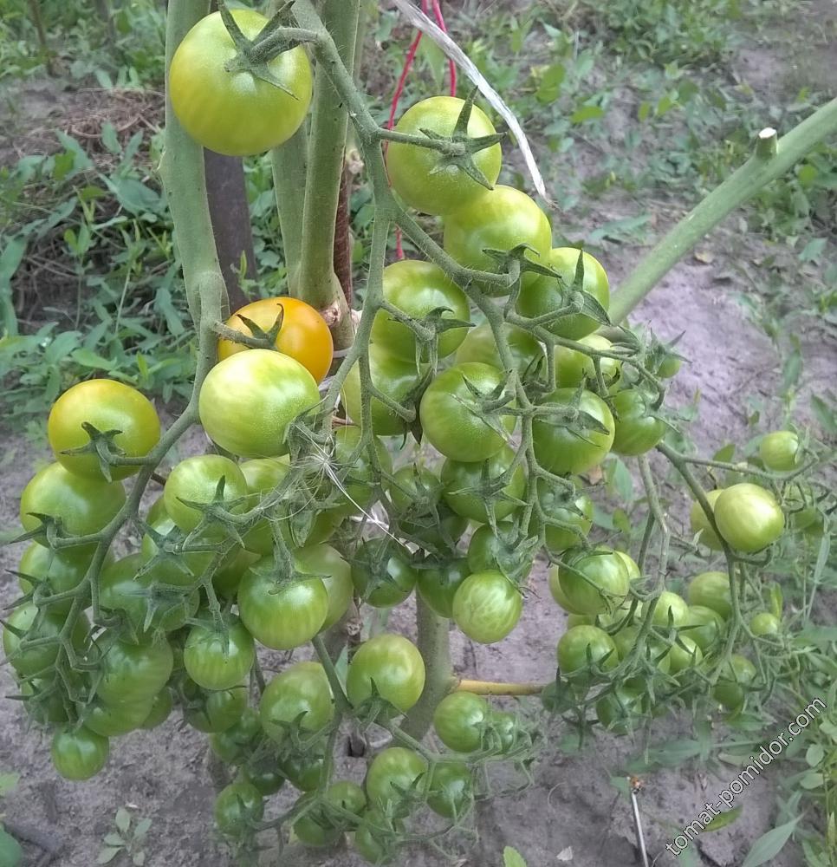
Question: How long is the orange-yellow tomato at <291, 334> please? Report lengths in mm. No need to be exact.
Answer: 31 mm

Question: Kindly provide the distance between the small cherry tomato at <431, 165> and the orange-yellow tomato at <291, 334>. Report lengths in mm. No need to be exact.
Answer: 65 mm

Question: Any idea how wide the large green tomato at <236, 92> is? Report lengths in mm. No need to be exact.
Answer: 37 mm

